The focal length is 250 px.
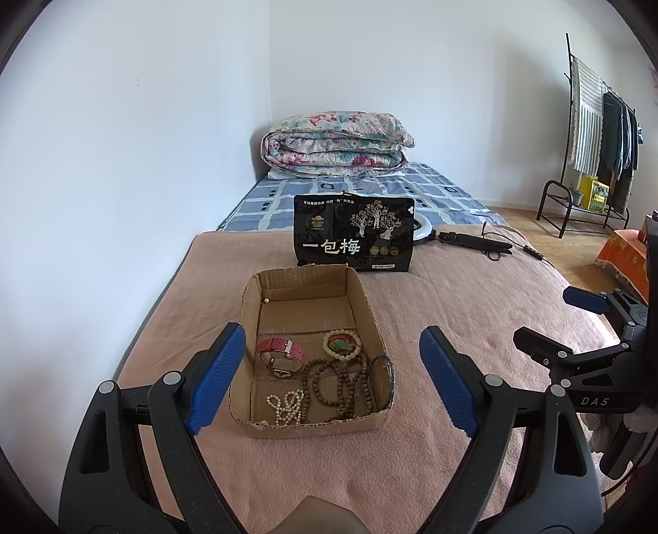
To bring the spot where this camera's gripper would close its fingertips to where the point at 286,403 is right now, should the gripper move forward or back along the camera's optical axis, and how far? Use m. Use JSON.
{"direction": "forward", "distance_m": 0.134}

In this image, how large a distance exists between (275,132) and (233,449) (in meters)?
1.145

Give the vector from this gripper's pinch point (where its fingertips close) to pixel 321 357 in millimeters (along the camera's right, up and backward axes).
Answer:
(-11, -102, -203)

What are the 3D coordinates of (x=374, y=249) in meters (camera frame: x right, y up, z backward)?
(0.086, 0.018, -0.491)

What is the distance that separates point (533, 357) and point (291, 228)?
25.56 inches

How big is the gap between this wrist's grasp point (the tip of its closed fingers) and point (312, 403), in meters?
0.198

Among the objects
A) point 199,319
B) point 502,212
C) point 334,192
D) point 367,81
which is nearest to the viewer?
point 199,319

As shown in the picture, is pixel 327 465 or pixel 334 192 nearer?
pixel 327 465

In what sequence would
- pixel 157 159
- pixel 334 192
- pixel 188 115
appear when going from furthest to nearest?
1. pixel 334 192
2. pixel 188 115
3. pixel 157 159

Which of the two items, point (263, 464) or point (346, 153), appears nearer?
point (263, 464)

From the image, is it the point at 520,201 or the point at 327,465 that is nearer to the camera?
the point at 327,465

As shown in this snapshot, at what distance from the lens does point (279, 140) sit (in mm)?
1080

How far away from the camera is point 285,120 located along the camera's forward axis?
1053 mm

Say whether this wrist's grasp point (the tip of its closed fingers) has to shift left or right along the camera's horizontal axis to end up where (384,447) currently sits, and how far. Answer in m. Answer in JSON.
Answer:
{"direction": "right", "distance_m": 0.061}

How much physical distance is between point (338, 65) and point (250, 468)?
1.804 meters

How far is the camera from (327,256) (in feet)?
1.640

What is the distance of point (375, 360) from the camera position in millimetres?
288

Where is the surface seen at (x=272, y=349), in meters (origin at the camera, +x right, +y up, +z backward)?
(-0.068, -0.108, -0.282)

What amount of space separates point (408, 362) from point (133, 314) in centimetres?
47.8

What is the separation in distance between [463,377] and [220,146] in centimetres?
89.6

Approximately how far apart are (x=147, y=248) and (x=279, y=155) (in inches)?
33.02

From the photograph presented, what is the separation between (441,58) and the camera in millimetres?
1192

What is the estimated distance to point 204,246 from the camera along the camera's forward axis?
1.911 ft

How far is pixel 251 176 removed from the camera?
3.662 feet

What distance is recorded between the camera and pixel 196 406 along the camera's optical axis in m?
0.064

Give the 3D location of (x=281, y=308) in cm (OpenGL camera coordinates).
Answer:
(-8.1, -8.3, -41.6)

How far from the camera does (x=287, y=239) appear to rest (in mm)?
621
